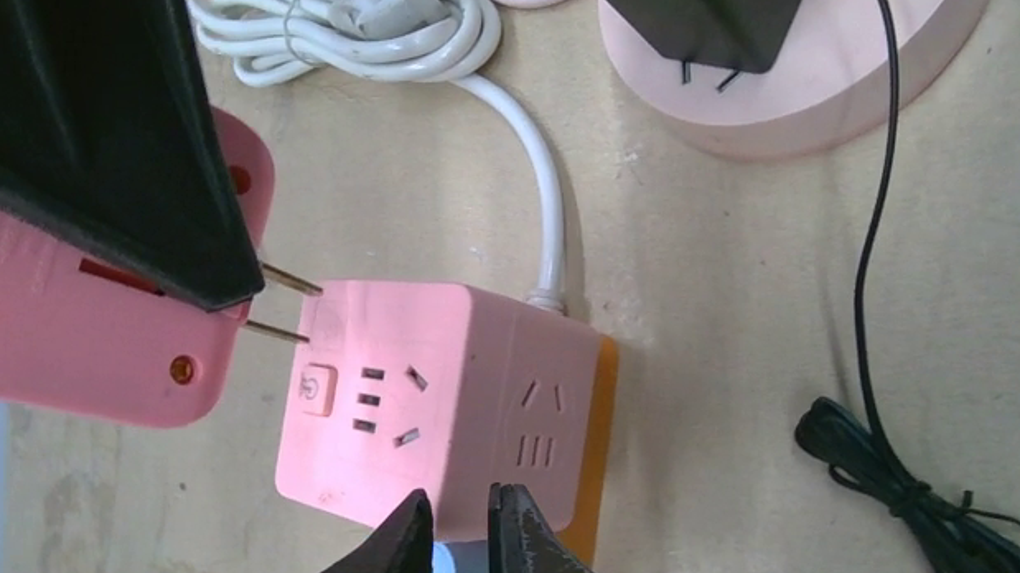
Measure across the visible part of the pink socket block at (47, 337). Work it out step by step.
Actual span ≈ 2.8 cm
Endpoints: (21, 403), (82, 253)
Apparent span = √((82 − 21)² + (403 − 253)²) = 162 px
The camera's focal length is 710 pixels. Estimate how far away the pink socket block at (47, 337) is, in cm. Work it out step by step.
Distance from the camera = focal length × actual span ÷ apparent span = 710 × 2.8 ÷ 162 = 12.3 cm
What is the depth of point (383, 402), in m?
0.17
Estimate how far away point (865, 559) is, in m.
0.18
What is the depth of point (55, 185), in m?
0.11
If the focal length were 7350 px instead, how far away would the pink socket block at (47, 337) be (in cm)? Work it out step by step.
Distance from the camera = focal length × actual span ÷ apparent span = 7350 × 2.8 ÷ 162 = 127.0 cm
